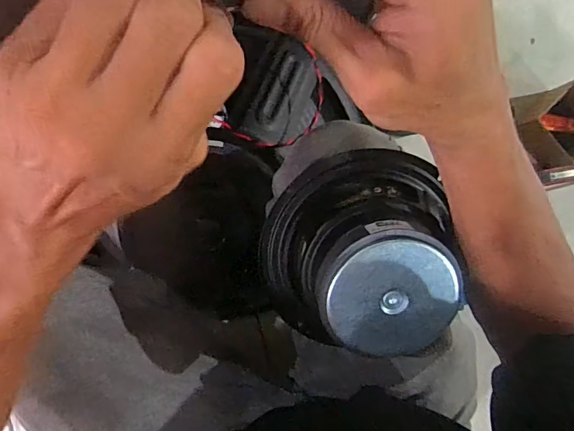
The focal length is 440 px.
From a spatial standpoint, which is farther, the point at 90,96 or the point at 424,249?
the point at 424,249

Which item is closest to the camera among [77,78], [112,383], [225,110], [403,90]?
[77,78]

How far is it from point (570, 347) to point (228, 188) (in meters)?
0.310

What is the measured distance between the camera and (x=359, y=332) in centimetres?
30.1

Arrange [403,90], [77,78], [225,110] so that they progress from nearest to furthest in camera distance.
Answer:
[77,78] < [403,90] < [225,110]

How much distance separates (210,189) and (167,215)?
0.047m

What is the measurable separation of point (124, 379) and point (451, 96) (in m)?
0.313

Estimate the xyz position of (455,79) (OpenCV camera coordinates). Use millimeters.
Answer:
(68, -55, 178)

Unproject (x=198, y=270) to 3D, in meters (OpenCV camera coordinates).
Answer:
(-0.085, 0.052, 0.425)

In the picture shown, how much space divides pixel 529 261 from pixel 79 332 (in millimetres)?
320

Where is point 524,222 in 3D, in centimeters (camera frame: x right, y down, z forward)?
(13.9, 0.4, 25.9)

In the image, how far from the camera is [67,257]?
20.6 centimetres

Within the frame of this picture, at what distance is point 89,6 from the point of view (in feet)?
0.440

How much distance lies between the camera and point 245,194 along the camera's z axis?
1.442ft

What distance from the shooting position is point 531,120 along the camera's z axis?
2.207 feet

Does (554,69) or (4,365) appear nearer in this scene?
(4,365)

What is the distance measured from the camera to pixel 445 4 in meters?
0.144

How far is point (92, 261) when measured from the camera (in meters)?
0.363

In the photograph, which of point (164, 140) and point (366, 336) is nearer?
point (164, 140)

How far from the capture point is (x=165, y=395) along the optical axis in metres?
0.375

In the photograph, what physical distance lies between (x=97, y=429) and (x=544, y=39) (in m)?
0.817

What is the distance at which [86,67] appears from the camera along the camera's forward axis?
5.48 inches

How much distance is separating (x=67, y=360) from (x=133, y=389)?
0.186 ft
